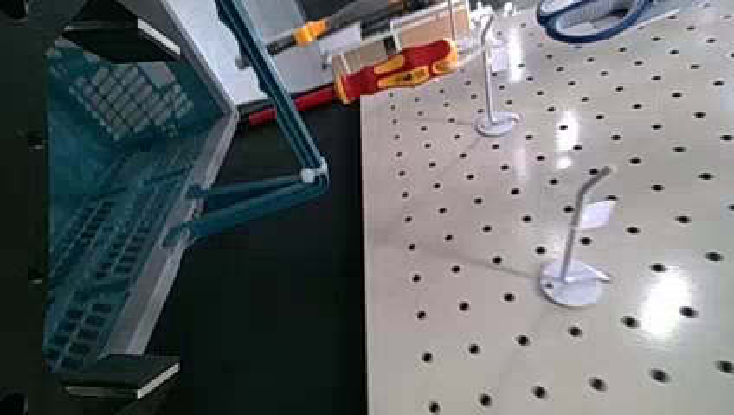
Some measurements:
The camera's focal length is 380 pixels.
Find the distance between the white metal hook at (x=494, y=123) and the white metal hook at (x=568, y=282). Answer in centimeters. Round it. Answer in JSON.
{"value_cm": 17}
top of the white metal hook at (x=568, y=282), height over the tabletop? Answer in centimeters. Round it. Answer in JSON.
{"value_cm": 4}
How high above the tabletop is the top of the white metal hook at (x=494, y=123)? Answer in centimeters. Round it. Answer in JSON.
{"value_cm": 10}
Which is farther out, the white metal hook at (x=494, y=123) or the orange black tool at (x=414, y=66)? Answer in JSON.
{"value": "white metal hook"}
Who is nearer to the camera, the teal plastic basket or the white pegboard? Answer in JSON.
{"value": "white pegboard"}
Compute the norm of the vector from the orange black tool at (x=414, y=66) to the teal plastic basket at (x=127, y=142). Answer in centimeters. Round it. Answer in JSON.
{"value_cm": 31}
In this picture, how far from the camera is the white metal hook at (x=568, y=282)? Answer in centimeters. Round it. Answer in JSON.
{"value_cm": 23}
